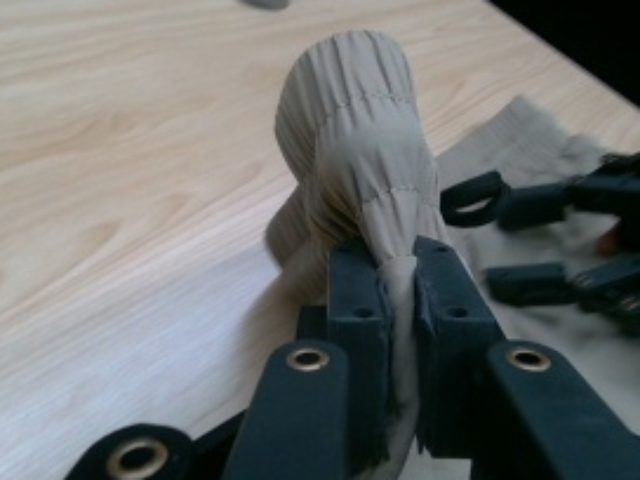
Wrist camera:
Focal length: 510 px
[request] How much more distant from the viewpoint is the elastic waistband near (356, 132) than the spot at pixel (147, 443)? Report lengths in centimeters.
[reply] 5.5 centimetres
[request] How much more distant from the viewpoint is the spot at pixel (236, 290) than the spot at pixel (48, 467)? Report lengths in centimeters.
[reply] 6.1 centimetres
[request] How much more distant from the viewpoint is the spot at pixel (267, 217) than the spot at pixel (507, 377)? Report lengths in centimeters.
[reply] 19.4 centimetres
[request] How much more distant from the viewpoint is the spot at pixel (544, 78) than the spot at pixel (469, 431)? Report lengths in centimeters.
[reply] 37.4 centimetres
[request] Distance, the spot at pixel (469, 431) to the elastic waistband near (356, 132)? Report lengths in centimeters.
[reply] 6.7 centimetres
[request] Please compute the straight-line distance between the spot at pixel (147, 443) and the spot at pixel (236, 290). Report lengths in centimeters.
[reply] 16.9 centimetres
